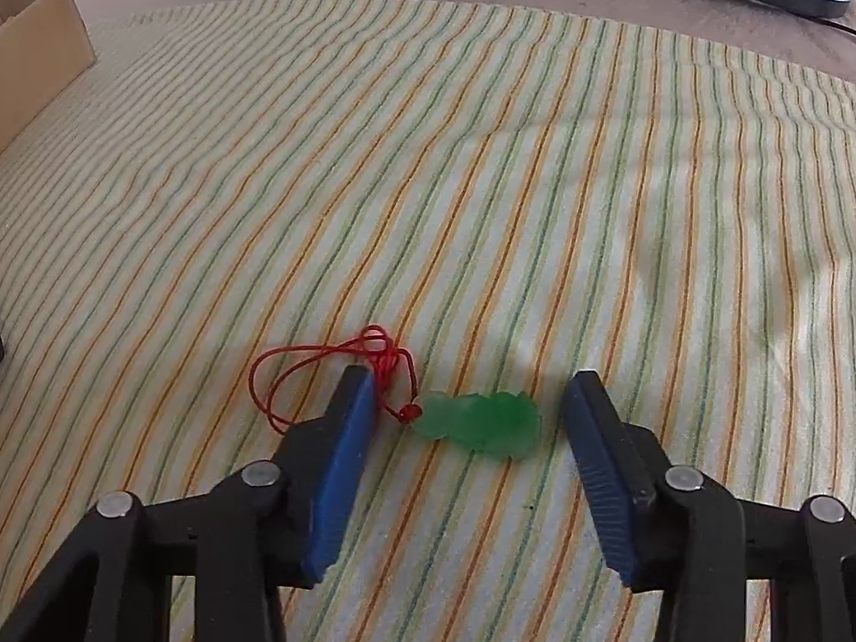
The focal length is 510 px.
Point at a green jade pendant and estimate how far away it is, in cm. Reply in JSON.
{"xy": [478, 421], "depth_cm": 11.6}
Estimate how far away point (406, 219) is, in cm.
15.5
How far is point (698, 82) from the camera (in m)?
0.201
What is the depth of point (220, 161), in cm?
17.5
